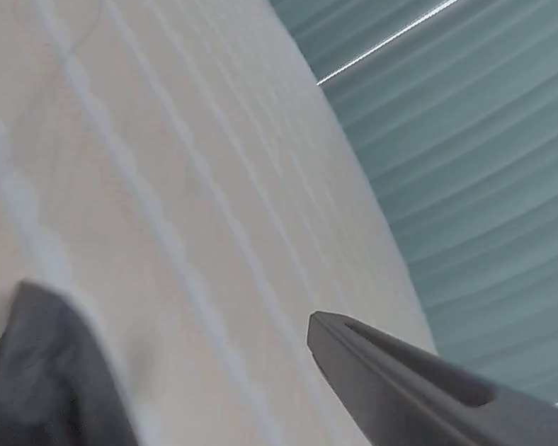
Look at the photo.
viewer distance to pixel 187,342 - 19 cm
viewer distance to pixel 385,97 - 134 cm
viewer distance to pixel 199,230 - 23 cm
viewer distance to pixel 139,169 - 20 cm
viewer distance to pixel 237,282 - 26 cm
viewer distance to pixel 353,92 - 136 cm
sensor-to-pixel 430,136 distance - 135 cm
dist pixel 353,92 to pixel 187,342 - 133 cm
